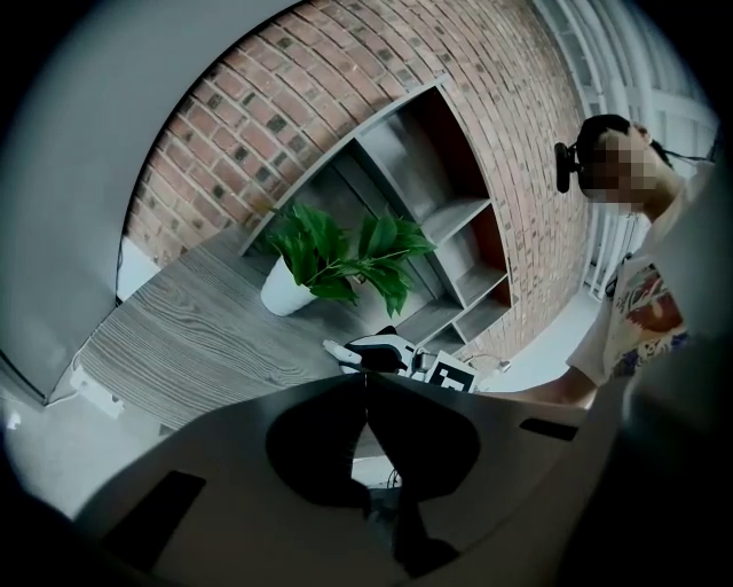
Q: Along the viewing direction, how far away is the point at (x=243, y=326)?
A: 23.5cm.
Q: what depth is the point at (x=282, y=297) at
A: 28.4cm.
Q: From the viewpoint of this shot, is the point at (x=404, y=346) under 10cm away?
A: No.
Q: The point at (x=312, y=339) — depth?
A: 35.5cm.
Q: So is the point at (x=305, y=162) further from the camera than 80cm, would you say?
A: No.
